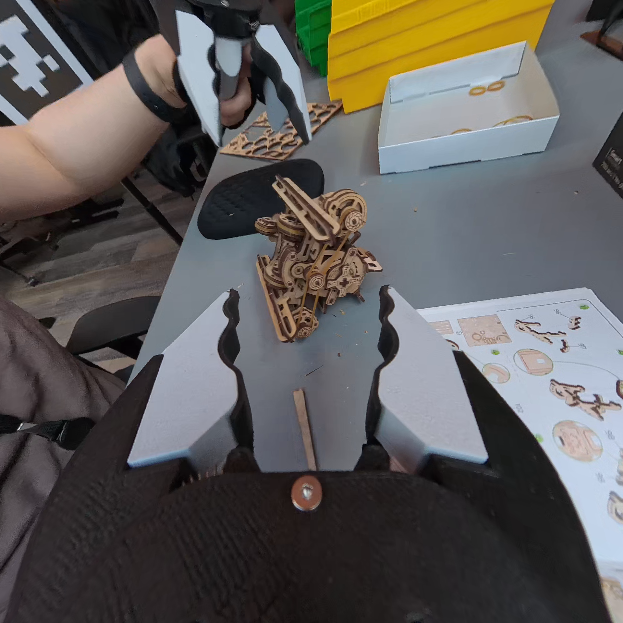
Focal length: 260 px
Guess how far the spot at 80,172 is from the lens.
0.334 meters
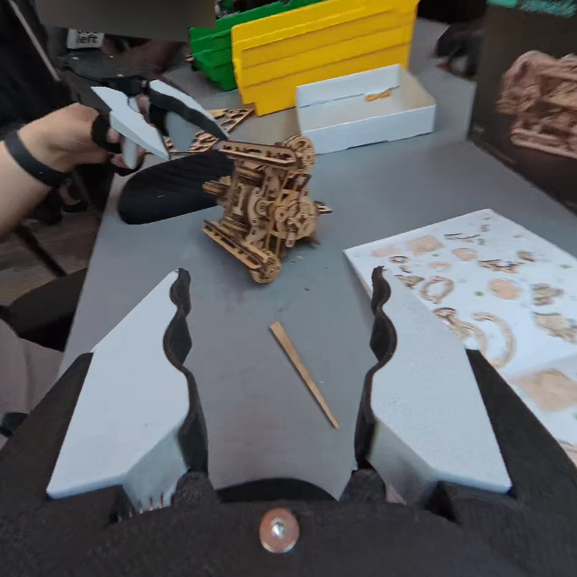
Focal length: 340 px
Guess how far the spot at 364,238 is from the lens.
0.329 meters
